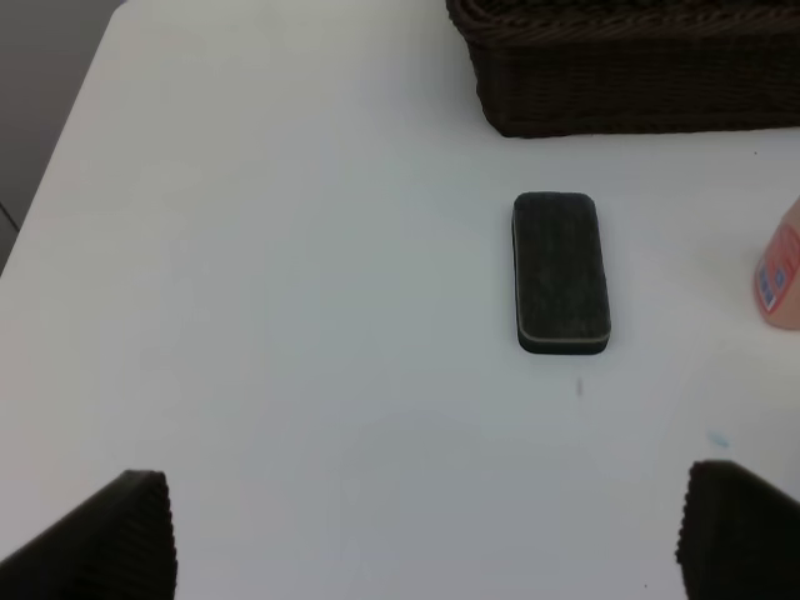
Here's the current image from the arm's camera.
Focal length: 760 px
the eraser @ x=561, y=270 grip opening (cm)	5.1
the eraser @ x=561, y=270 observed depth (cm)	43.9
